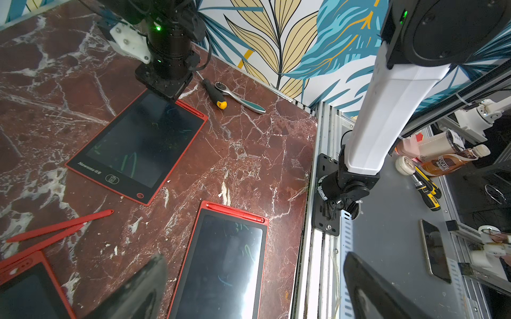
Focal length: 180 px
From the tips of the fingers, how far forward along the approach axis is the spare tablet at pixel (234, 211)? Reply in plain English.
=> Roughly 214 millimeters.
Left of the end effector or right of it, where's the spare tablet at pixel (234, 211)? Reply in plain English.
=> From what I can see, left.
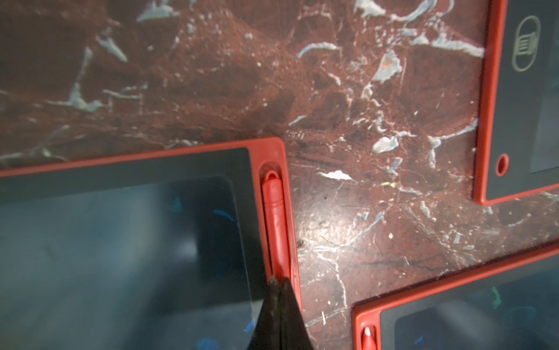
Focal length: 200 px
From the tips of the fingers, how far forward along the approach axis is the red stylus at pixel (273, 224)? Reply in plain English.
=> Roughly 7 millimeters.
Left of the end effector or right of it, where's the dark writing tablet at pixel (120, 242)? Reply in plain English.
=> From what I can see, left.
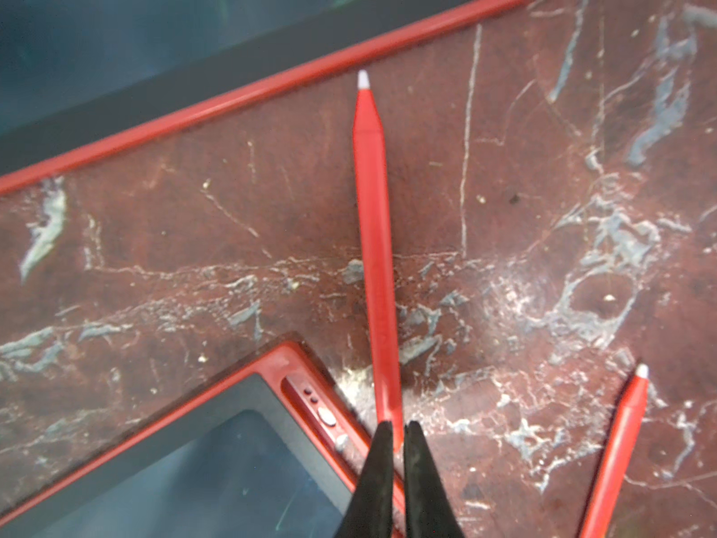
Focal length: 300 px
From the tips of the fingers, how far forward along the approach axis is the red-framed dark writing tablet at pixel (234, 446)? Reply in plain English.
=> Roughly 9 millimeters.
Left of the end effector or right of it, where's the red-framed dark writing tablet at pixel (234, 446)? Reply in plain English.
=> From what I can see, left.
